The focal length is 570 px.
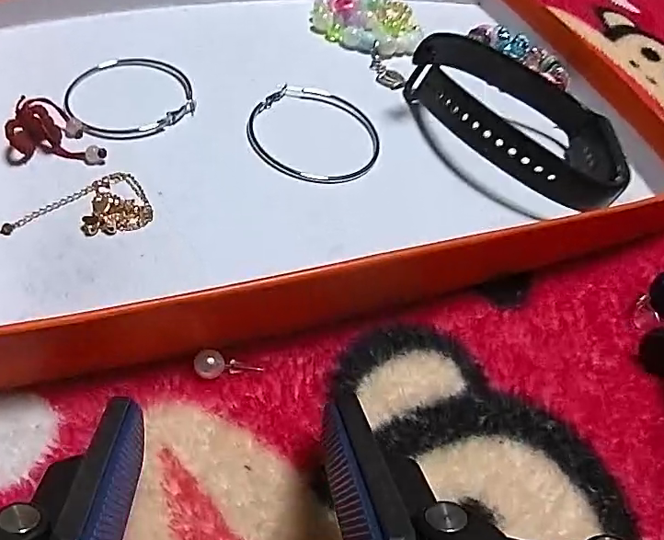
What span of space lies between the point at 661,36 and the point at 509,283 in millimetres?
339

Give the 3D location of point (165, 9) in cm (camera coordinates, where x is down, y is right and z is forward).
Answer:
(-12.7, -7.7, 24.5)

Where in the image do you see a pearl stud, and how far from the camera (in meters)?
(209, 361), 0.142 meters

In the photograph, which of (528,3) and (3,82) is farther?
(528,3)

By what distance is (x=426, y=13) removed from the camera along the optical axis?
29.5 cm

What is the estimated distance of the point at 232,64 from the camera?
8.85 inches

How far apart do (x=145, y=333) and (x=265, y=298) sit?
0.029 meters

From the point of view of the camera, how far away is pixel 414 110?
23.1 centimetres

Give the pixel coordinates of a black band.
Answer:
(518, 147)

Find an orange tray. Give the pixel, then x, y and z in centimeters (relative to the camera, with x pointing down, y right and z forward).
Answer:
(426, 267), at (-0.1, 2.5, 15.1)

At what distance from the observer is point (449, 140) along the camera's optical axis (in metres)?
0.224

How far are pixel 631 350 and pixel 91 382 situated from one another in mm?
175

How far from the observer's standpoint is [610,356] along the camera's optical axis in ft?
0.575

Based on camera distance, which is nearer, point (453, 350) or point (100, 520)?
point (100, 520)

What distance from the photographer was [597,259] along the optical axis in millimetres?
205

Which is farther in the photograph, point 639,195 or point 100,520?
point 639,195

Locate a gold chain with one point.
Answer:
(112, 212)

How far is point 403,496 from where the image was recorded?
85mm

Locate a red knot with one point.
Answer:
(29, 130)

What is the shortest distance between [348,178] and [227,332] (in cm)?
8.0

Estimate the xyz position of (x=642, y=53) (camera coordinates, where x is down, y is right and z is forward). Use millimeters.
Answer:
(-149, 228, 340)

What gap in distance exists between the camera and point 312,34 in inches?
9.98
